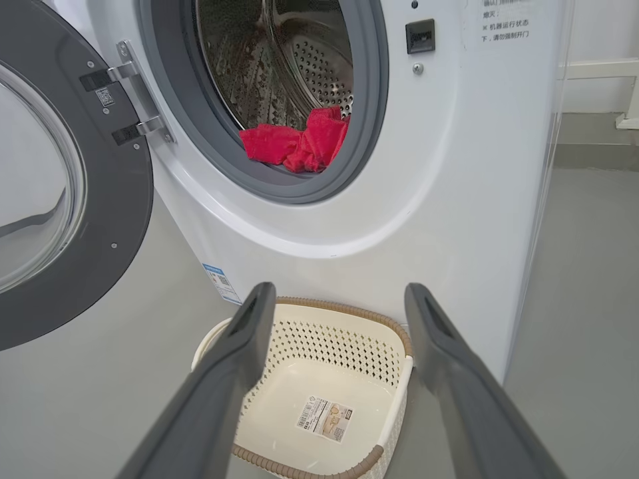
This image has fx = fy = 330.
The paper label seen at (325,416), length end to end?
81 millimeters.

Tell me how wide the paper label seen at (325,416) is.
54 millimeters.

